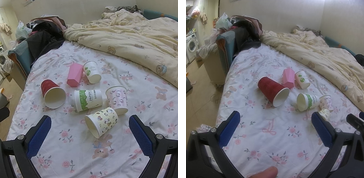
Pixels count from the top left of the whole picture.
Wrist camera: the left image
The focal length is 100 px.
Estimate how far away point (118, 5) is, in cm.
114.3
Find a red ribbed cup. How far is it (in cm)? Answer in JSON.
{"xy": [52, 94], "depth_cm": 33.4}
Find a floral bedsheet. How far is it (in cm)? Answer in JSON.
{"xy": [78, 155], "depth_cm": 22.5}
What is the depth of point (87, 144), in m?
0.25
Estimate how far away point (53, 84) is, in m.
0.36
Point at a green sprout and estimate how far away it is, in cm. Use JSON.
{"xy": [91, 72], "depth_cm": 39.4}
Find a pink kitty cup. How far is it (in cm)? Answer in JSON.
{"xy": [117, 99], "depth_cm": 27.1}
